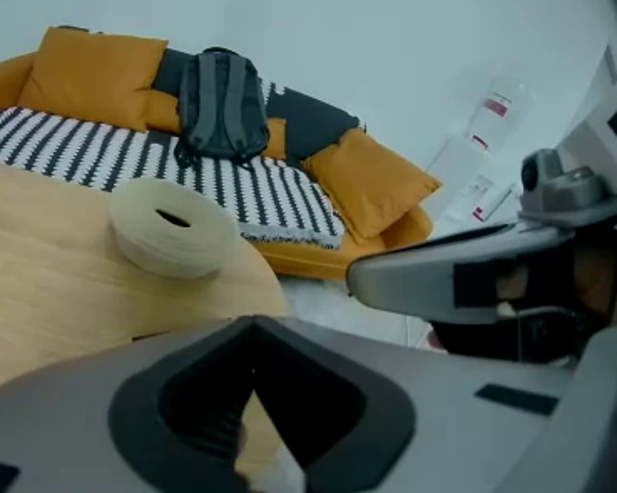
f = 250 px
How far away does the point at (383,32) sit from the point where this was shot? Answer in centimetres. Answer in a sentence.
The distance from the camera to the point at (383,32) is 92.7 cm.
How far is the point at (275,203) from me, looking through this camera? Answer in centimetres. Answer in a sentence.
Along the camera's viewing axis, the point at (275,203) is 81.2 cm out.
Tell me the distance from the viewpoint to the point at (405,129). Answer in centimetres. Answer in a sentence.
In this image, the depth of the point at (405,129) is roughly 133.6 cm.
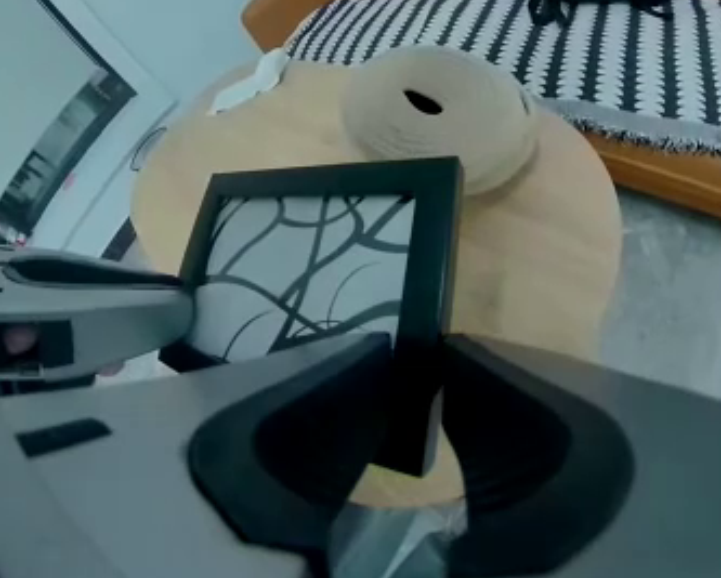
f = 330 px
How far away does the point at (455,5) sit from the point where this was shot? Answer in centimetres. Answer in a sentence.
The distance from the camera to the point at (455,5) is 53.3 cm.
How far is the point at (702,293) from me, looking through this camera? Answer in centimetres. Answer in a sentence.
Along the camera's viewing axis, the point at (702,293) is 49.1 cm out.
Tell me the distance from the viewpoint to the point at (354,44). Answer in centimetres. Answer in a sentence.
In this image, the depth of the point at (354,44) is roughly 66.1 cm.
